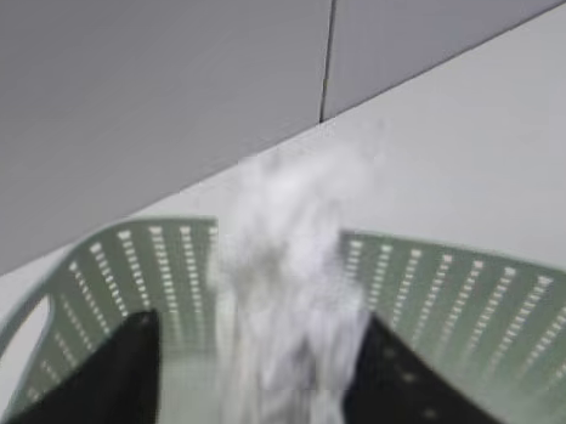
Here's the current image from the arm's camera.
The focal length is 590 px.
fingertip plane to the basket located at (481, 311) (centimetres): 9.9
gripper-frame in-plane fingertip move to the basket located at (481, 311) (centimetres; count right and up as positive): [8.9, -4.9]
